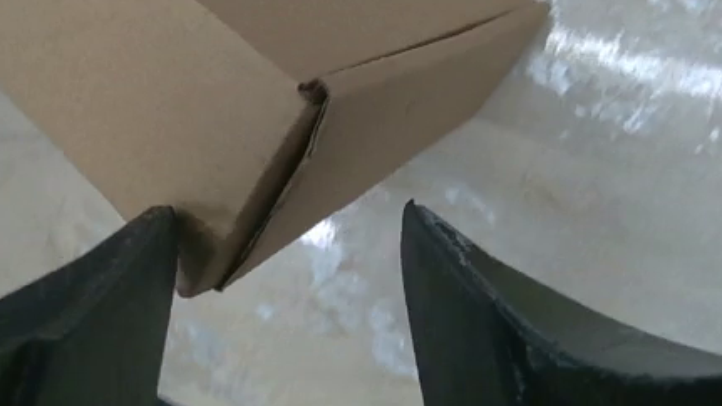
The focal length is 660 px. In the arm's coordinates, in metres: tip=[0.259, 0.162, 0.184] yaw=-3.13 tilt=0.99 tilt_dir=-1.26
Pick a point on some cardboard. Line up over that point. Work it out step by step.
Cardboard: at (235, 36)
Going straight down, the gripper lands at: (285, 213)
Error right in the picture ≈ -0.001 m
Error up in the picture ≈ 0.036 m
Picture right, in the arm's axes = (cos(yaw), sin(yaw)) = (cos(-3.13), sin(-3.13)) = (-1.000, -0.012)
Picture up, in the arm's axes = (-sin(yaw), cos(yaw)) = (0.012, -1.000)
Move = error right * picture right + error up * picture up = -0.001 * (-1.000, -0.012) + 0.036 * (0.012, -1.000) = (0.001, -0.036) m
Goal = tip + move = (0.259, 0.162) + (0.001, -0.036) = (0.260, 0.126) m
Distance to move = sqrt(0.001^2 + (-0.036)^2) = 0.036 m
Lined up already (within 0.02 m)? 0.036 >= 0.02, so no
